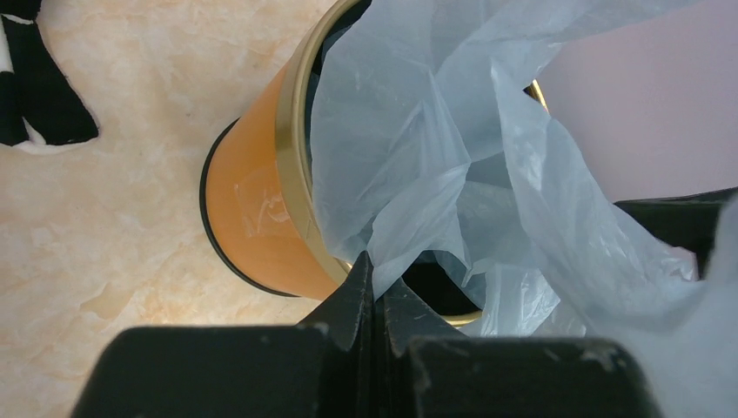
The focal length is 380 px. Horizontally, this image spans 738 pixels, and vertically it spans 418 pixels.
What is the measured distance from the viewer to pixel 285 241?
0.765ft

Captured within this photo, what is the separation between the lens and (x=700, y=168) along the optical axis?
65.2cm

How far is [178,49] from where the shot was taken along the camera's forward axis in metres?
0.402

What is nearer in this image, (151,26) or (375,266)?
(375,266)

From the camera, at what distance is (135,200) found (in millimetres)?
368

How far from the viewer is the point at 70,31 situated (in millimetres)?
353

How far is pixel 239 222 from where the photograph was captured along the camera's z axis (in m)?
0.295

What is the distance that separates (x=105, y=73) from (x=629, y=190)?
875 millimetres

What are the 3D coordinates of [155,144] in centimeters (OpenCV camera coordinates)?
(-22.5, -6.6, 38.2)

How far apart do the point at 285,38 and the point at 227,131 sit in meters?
0.146

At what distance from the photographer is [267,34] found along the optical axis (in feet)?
1.502

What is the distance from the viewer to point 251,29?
44.8cm

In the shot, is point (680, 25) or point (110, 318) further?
point (680, 25)

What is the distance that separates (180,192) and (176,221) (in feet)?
0.102

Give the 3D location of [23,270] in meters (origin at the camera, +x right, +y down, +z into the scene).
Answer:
(-0.301, 0.052, 0.319)

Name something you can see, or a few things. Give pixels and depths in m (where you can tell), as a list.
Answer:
- bin (257, 219): 0.259 m
- bag (409, 165)

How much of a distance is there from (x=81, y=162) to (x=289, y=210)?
27.3 centimetres

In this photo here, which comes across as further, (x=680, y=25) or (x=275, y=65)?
(x=680, y=25)
